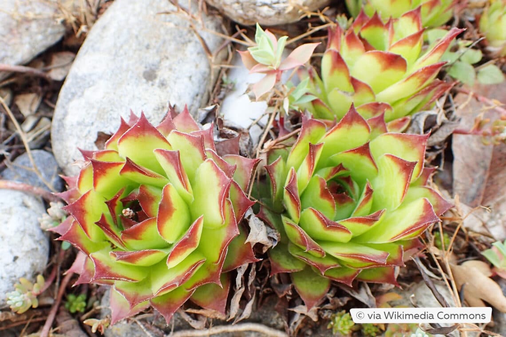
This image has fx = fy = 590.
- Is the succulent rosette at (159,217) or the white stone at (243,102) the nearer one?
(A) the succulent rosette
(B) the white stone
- A
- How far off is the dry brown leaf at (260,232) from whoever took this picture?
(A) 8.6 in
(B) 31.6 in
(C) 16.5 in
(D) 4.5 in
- A
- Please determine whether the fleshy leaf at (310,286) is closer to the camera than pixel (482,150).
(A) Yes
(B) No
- A
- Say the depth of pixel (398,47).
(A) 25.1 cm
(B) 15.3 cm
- A
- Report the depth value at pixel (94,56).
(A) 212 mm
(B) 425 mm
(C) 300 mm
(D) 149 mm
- C
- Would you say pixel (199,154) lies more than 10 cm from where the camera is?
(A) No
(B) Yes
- B
